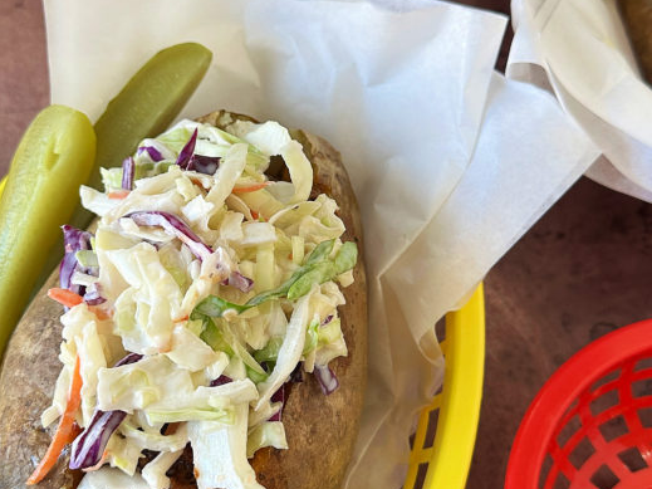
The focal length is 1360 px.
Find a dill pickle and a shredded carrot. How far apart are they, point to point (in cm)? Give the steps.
Dill pickle: pixel (145, 107), depth ≈ 37.6 cm
Shredded carrot: pixel (63, 428), depth ≈ 31.8 cm
Gap across the image ≈ 8.2 cm
Depth gap = 37.6 - 31.8 = 5.8 cm
Distance = √(gap across the image² + depth gap²) = √(8.2² + 5.8²) = 10.0 cm
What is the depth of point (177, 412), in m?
0.311
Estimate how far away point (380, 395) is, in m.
0.389
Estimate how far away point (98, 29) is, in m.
0.387
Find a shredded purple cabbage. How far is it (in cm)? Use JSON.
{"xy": [175, 228], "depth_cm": 32.1}
